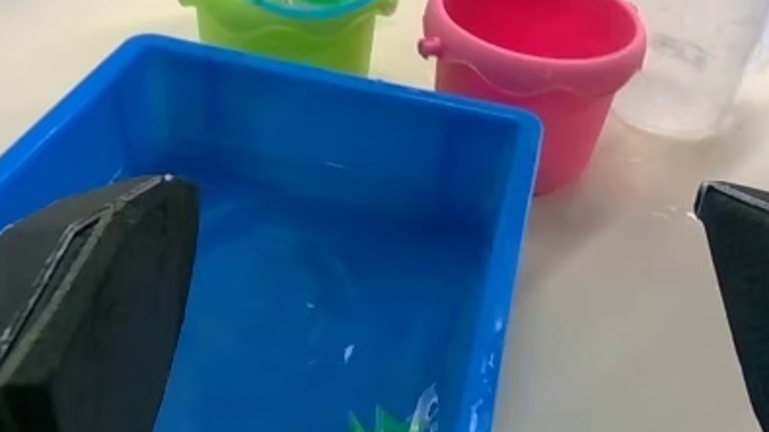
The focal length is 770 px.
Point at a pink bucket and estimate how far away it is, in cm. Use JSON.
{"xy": [567, 20], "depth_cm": 41.6}
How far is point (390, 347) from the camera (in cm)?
30.1
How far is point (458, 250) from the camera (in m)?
0.35
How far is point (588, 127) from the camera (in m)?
0.37
